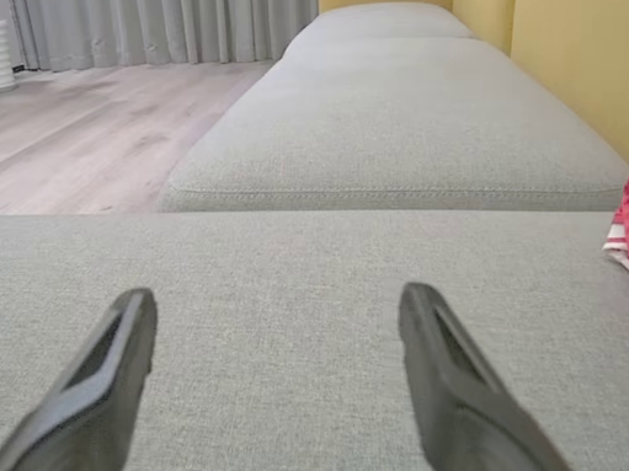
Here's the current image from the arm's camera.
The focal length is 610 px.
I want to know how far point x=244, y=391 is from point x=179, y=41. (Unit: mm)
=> 3799 mm
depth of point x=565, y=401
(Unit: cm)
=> 26.7 cm
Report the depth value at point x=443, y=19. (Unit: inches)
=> 79.9 in
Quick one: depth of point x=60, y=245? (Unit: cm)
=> 43.2 cm
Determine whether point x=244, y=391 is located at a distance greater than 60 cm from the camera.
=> No
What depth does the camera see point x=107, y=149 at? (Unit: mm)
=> 2068 mm
